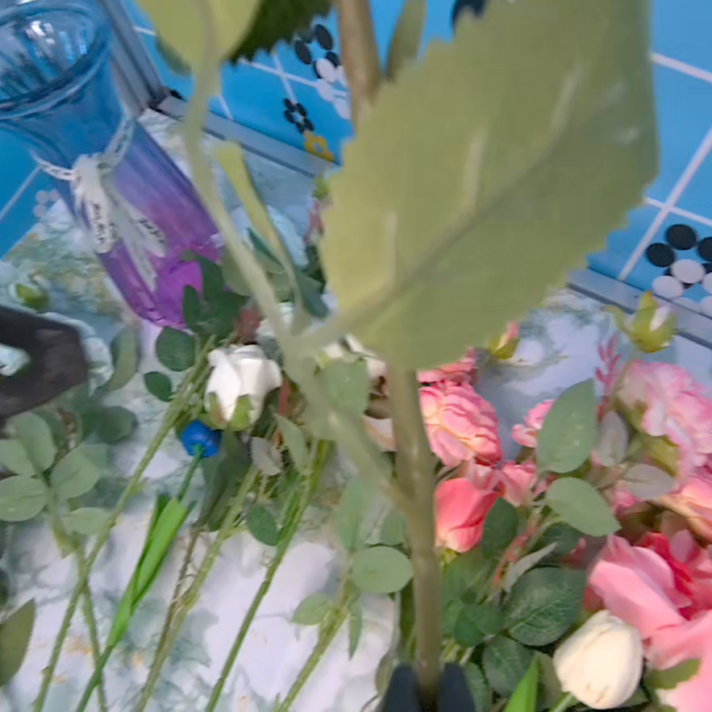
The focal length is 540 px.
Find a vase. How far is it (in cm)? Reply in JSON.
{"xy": [20, 70], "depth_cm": 32.5}
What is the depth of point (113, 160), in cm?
34.0
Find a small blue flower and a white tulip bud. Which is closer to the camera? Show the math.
Small blue flower: at (203, 440), depth: about 41.1 cm
White tulip bud: at (601, 651), depth: about 26.7 cm
Compare the depths: 26.7 < 41.1
Closer: white tulip bud
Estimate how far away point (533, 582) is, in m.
0.32
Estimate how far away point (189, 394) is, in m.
0.43
